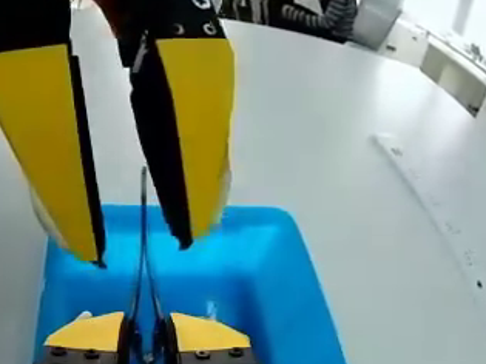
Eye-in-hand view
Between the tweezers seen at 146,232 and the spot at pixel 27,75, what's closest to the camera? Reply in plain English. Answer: Depth-wise, of the tweezers seen at 146,232 and the spot at pixel 27,75, the nearer is the spot at pixel 27,75.
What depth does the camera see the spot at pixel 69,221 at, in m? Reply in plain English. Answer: The spot at pixel 69,221 lies at roughly 0.060 metres from the camera.
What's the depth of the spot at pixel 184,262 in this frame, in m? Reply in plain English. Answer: From the viewpoint of this photo, the spot at pixel 184,262 is 0.177 metres away.
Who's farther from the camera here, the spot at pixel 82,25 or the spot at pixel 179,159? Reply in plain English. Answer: Out of the spot at pixel 82,25 and the spot at pixel 179,159, the one further from the camera is the spot at pixel 82,25.
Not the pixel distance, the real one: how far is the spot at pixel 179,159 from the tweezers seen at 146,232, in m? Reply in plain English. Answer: Between the spot at pixel 179,159 and the tweezers seen at 146,232, the distance is 0.089 metres.
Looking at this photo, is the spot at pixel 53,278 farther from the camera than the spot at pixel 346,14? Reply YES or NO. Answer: NO
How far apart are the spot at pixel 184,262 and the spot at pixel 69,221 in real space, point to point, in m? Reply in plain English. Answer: The 3D distance between the spot at pixel 184,262 and the spot at pixel 69,221 comes to 0.122 metres.
